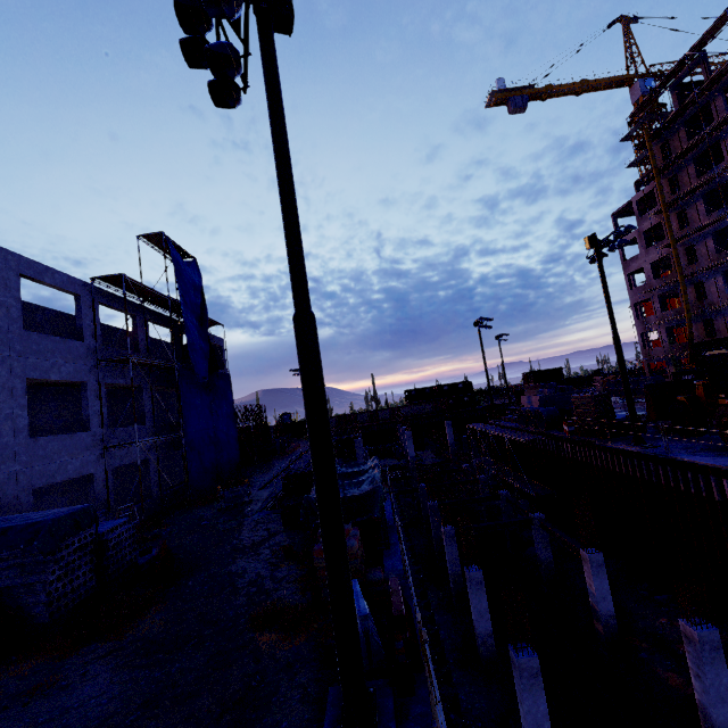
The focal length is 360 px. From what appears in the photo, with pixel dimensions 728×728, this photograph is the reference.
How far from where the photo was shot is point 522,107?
55.7 meters

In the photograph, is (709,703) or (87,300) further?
(87,300)

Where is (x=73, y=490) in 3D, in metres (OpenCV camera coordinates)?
(-15.52, 6.77, 19.44)

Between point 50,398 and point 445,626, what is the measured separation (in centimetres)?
2325

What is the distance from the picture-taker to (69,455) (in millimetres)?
14766

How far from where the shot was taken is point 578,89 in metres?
57.0

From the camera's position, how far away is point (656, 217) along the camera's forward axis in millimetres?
42438

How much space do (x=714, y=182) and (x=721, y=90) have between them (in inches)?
312

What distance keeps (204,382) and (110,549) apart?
1431 centimetres

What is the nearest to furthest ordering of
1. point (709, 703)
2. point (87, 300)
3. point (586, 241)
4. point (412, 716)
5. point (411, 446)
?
point (412, 716) → point (709, 703) → point (87, 300) → point (586, 241) → point (411, 446)

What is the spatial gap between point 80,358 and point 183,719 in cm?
1534

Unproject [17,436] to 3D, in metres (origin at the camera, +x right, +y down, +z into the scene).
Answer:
(-12.11, 2.53, 12.73)

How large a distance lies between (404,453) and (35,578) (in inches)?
1357

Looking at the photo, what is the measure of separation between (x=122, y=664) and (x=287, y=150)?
10.1m

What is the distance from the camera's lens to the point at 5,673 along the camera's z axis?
7.38 metres

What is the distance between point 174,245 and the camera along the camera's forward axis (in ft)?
76.8

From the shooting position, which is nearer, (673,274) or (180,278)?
(180,278)

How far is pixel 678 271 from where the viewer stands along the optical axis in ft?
124

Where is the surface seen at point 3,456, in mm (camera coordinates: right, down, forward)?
(-12023, 3096, 12156)

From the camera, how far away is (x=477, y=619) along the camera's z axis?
14.8m

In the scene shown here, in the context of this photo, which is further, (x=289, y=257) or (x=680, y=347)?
(x=680, y=347)

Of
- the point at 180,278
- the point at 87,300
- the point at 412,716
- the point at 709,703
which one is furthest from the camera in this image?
the point at 180,278

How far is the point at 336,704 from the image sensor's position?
5.27 metres
